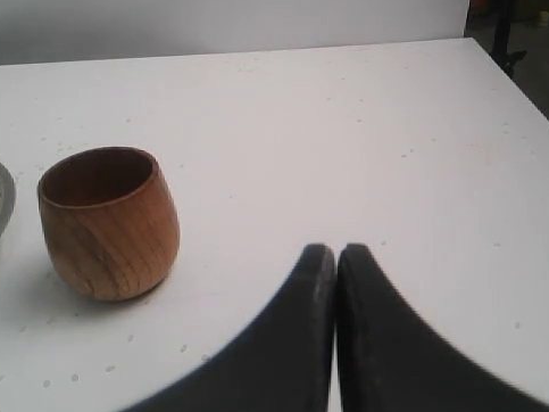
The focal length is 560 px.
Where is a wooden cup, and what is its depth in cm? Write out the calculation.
Location: (113, 264)
Edges: (93, 149), (126, 298)
Apparent span = √((126 - 93)² + (298 - 149)²) = 153 px
Physical span ≈ 9.4 cm
Distance from the camera = focal length · physical span / apparent span = 560 · 9.4 / 153 = 34.4 cm
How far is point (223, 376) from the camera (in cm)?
6.9
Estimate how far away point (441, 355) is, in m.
0.075
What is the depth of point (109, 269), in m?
0.323
